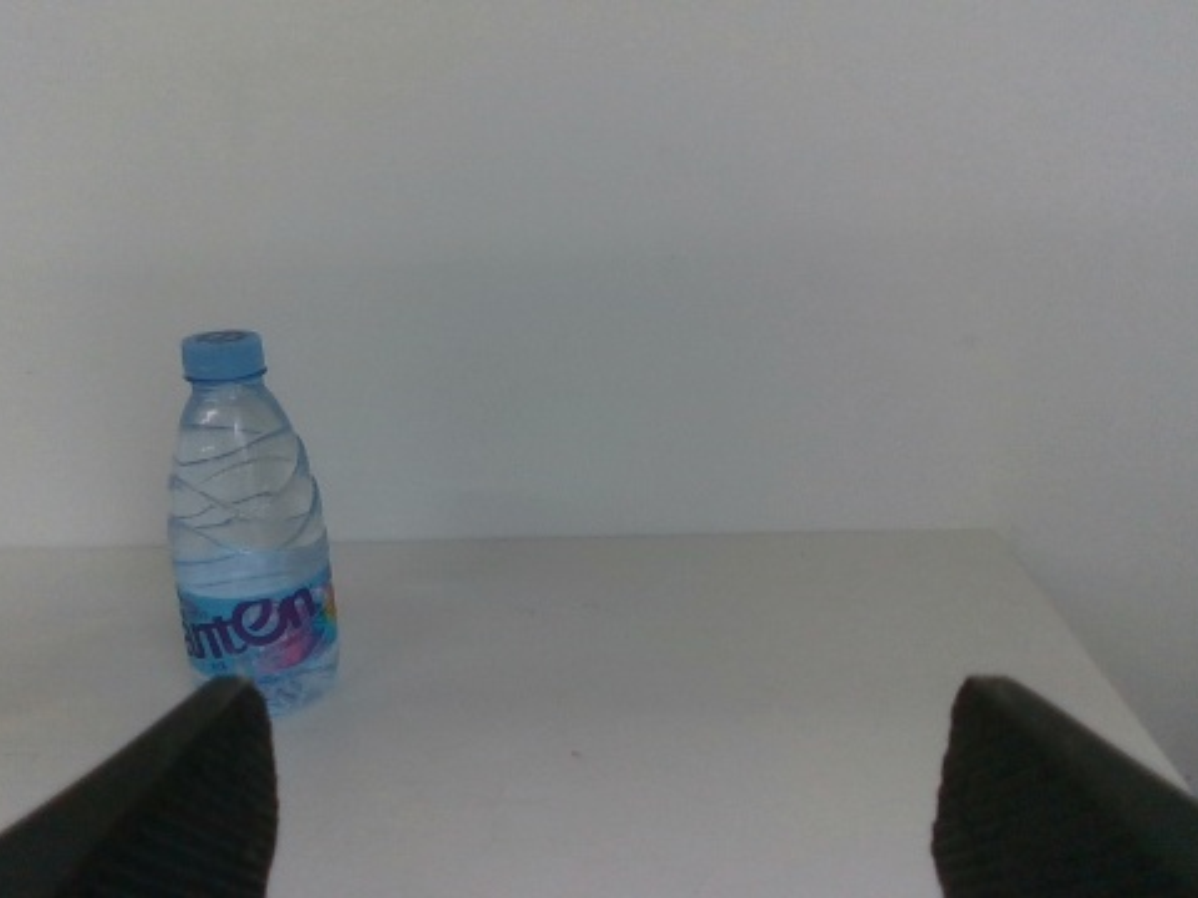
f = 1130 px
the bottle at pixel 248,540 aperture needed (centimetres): 6.3
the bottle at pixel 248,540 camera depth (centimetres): 46.7
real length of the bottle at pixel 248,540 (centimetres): 16.4
